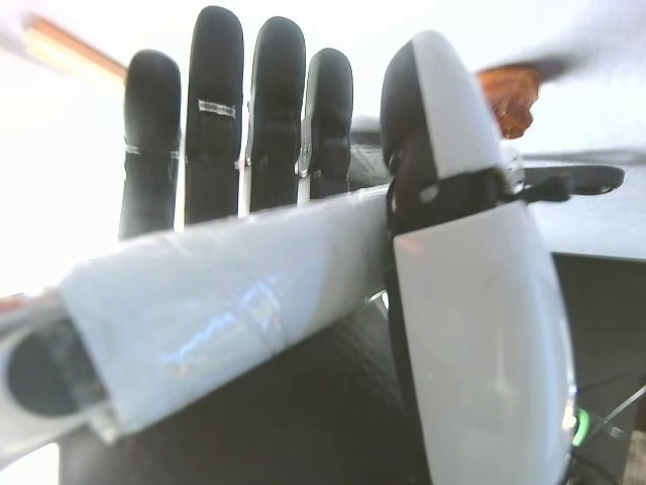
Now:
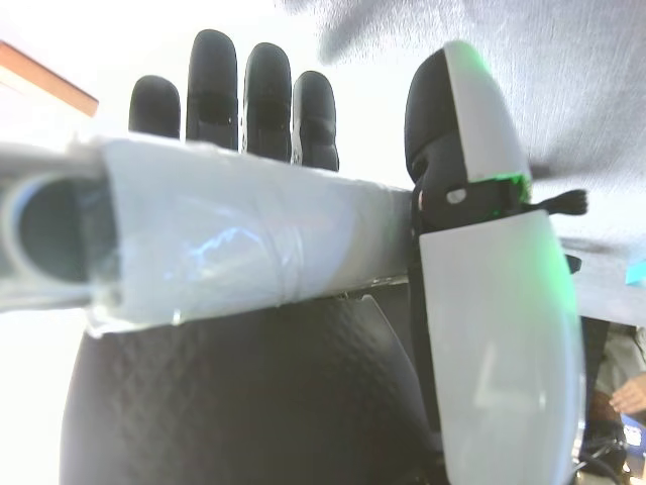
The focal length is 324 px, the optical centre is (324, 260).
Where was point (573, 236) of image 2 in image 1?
[612, 147]
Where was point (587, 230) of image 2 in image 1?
[629, 136]
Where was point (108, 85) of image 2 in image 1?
[138, 50]
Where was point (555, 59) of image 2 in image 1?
out of view
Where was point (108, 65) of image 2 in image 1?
[137, 26]
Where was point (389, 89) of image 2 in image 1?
out of view
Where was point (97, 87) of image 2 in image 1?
[129, 55]
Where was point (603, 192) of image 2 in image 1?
[638, 80]
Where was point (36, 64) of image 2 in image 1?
[74, 39]
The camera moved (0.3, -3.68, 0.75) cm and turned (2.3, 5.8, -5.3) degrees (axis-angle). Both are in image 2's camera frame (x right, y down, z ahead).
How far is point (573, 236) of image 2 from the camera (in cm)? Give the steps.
In image 1: (612, 147)
Lens distortion: too large to triangulate
Depth by eye ≈ 24.5 cm
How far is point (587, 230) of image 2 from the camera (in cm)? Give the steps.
In image 1: (629, 136)
Lens distortion: too large to triangulate
Depth by eye ≈ 22.7 cm
